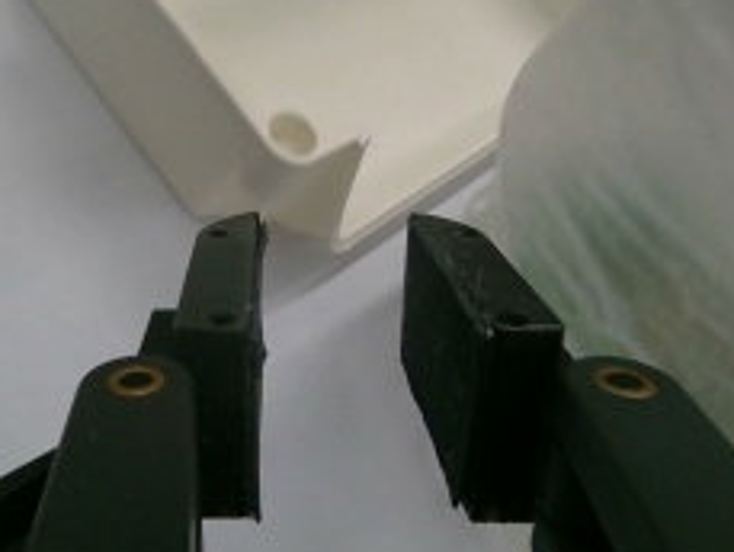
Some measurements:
Q1. In this photo, does the spot at (4,457) lie less than 12 centimeters from the point the shot was taken from?
A. No
B. Yes
A1. A

Q2. Which is closest to the camera between the spot at (421,65) and the spot at (184,168)?
A. the spot at (184,168)
B. the spot at (421,65)
A2. A

Q3. How much distance separates the camera from the spot at (78,69)?
A. 13 centimeters
B. 27 centimeters
A3. B

Q4. what depth is the spot at (123,133) at
A. 14 centimeters
B. 4 centimeters
C. 27 centimeters
D. 8 centimeters
A4. C

Q5. Checking: how far is the spot at (280,174) from the spot at (4,457)?
A. 13 centimeters
B. 37 centimeters
C. 22 centimeters
A5. A

